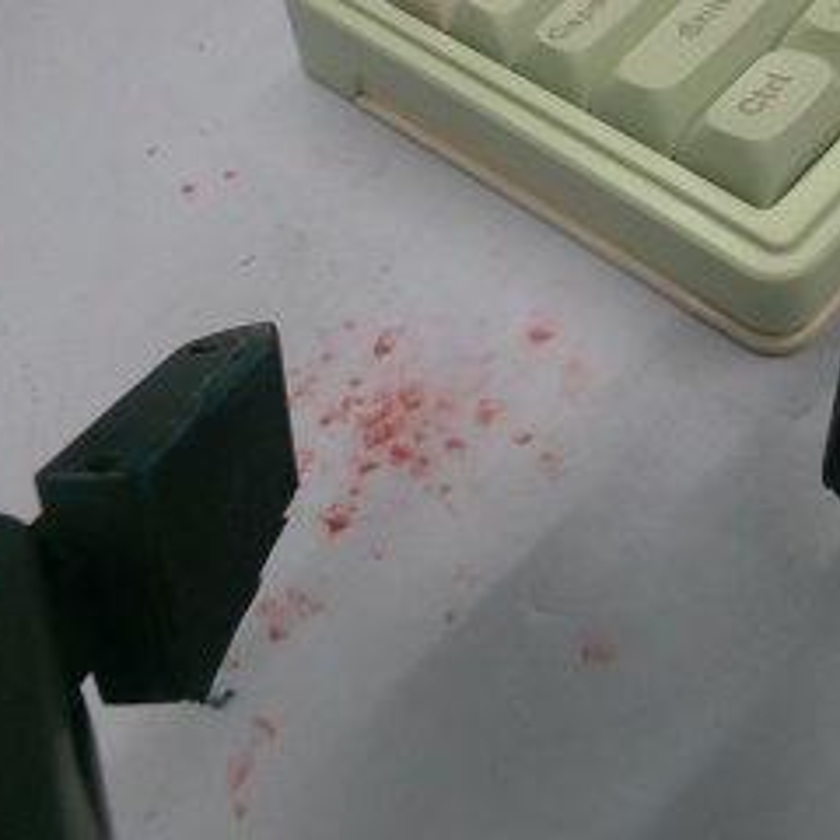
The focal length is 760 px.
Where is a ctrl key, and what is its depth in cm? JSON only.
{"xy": [782, 113], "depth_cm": 11.0}
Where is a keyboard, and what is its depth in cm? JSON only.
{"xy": [736, 134], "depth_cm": 11.1}
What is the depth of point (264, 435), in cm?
9.7
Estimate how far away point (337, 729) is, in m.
0.121
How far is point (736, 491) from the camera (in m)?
0.119
